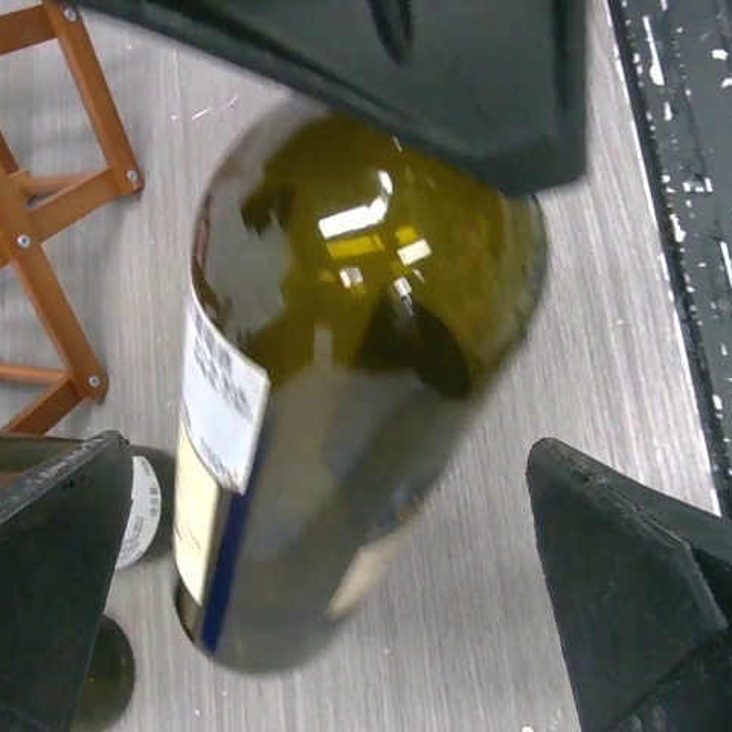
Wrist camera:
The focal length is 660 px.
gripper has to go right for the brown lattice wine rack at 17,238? no
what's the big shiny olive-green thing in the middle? a glass bottle
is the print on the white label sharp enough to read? No, the print is too blurry to read.
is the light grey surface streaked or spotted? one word streaked
